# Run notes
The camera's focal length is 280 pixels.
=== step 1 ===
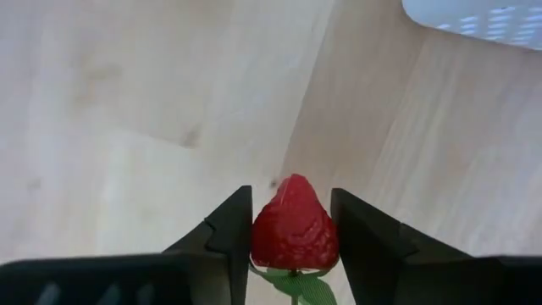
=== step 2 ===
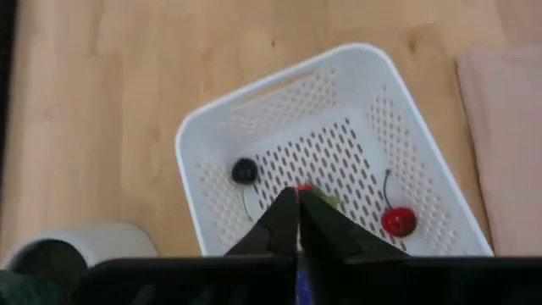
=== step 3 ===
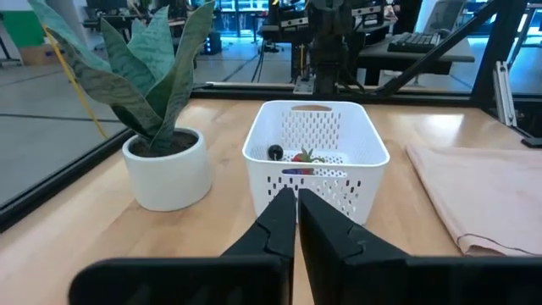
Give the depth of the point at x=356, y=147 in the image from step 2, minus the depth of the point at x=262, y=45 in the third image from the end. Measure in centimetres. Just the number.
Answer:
10.1
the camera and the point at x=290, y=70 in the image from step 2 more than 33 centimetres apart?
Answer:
nope
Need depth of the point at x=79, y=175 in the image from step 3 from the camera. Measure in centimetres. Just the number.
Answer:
40.3
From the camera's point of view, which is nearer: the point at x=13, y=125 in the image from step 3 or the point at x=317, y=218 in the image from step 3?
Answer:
point at x=317, y=218 in the image from step 3
